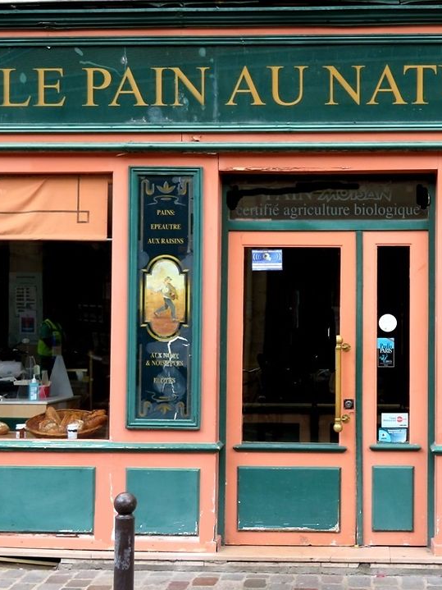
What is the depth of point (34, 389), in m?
5.977
